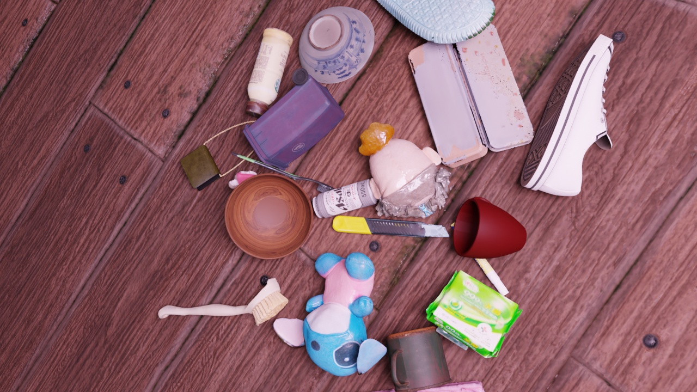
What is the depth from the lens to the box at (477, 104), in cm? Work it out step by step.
Edges: (428, 41), (468, 162)
Real size across the line of sight ≈ 20.7 cm
Apparent size = √((468 - 428)² + (162 - 41)²) = 127 px
Focal length ≈ 500 px
Distance = focal length · real size / apparent size = 500 · 20.7 / 127 = 81.5 cm
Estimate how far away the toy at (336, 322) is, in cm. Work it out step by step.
Edges: (331, 252), (332, 374)
Real size across the line of sight ≈ 19.5 cm
Apparent size = √((332 - 331)² + (374 - 252)²) = 122 px
Distance = focal length · real size / apparent size = 500 · 19.5 / 122 = 79.9 cm
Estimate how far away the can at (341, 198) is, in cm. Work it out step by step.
Edges: (312, 207), (377, 188)
Real size across the line of sight ≈ 11.4 cm
Apparent size = √((377 - 312)² + (207 - 188)²) = 68 px
Distance = focal length · real size / apparent size = 500 · 11.4 / 68 = 83.8 cm
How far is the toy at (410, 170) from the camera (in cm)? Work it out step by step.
Edges: (387, 124), (387, 216)
Real size across the line of sight ≈ 14.7 cm
Apparent size = 216 - 124 = 92 px
Distance = focal length · real size / apparent size = 500 · 14.7 / 92 = 79.9 cm
